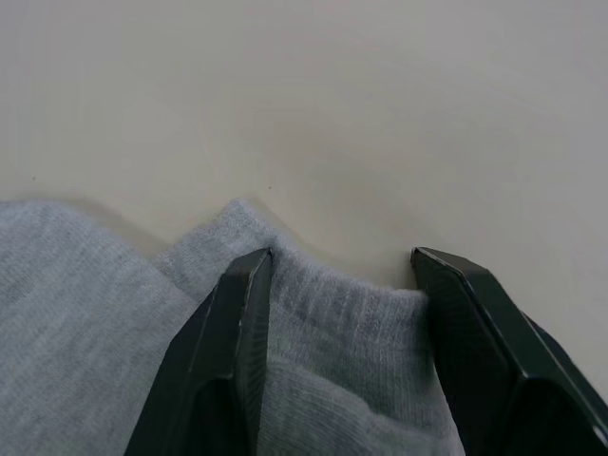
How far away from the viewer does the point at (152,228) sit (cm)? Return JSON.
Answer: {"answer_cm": 10.6}
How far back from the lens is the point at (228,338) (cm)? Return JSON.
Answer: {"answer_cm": 6.3}
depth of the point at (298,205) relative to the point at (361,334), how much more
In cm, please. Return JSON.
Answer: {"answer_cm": 2.4}
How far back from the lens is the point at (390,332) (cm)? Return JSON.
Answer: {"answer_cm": 8.3}
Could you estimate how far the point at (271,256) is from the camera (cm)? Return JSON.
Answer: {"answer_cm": 9.7}
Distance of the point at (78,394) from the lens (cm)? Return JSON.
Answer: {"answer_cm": 8.2}
